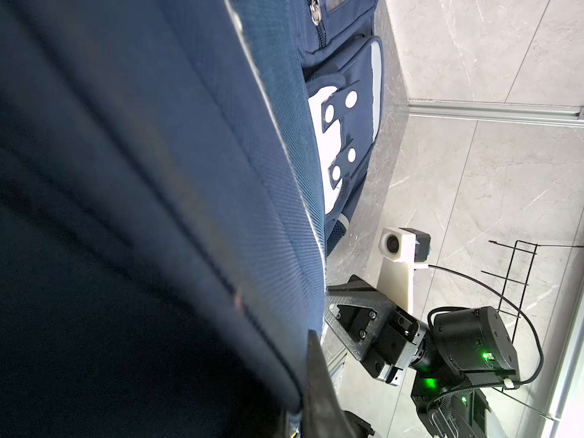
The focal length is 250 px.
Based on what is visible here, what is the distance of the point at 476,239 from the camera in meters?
0.66

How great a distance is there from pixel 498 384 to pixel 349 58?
341 mm

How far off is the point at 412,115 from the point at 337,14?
0.64 m

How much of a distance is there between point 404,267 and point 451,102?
2.148ft

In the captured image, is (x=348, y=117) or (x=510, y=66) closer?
(x=348, y=117)

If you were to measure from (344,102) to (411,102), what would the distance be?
1.914 ft

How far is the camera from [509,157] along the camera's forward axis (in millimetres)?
638

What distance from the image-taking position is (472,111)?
668 millimetres

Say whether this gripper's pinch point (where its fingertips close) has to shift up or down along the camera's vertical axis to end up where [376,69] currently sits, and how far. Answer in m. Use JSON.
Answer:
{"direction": "up", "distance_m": 0.259}

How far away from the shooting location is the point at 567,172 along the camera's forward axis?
1.893 ft

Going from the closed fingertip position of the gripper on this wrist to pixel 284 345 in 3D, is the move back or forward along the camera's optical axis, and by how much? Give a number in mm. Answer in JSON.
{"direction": "back", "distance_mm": 21}

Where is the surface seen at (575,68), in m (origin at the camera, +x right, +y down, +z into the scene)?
(0.555, -0.276, 0.454)

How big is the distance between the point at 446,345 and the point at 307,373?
251mm

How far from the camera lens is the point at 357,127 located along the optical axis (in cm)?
34.5

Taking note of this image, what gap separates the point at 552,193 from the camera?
588 mm

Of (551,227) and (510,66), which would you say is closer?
(510,66)

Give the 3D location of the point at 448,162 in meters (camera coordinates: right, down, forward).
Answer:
(0.465, -0.157, 0.710)

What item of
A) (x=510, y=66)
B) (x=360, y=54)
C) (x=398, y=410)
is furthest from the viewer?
(x=398, y=410)

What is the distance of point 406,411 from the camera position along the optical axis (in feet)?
2.39

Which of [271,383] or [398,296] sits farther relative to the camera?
[398,296]

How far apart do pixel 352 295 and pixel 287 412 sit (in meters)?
0.19

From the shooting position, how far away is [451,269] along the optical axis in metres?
0.69

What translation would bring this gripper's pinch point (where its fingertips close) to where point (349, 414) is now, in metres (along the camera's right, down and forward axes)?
(0.118, 0.327, 0.420)

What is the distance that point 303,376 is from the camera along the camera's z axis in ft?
0.24

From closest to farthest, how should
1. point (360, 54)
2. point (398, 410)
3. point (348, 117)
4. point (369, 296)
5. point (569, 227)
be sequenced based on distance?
point (369, 296)
point (360, 54)
point (348, 117)
point (569, 227)
point (398, 410)

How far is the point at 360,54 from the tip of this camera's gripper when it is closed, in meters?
0.30

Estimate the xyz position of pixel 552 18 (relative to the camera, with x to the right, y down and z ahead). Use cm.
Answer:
(42.4, -30.5, 37.6)
